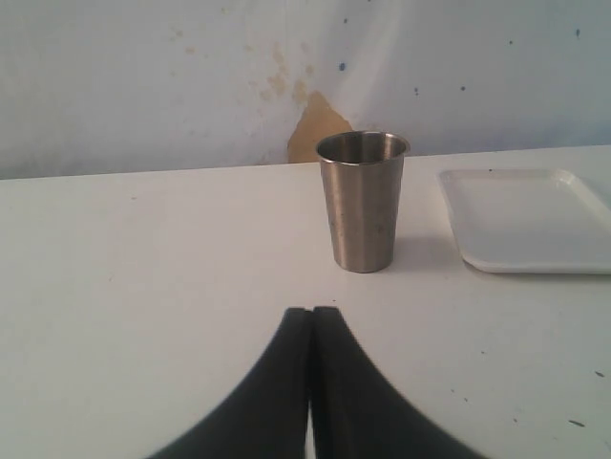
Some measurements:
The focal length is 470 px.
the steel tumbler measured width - 69 mm.
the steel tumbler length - 141 mm.
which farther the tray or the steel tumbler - The tray.
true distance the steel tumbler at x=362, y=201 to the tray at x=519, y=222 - 227 mm.
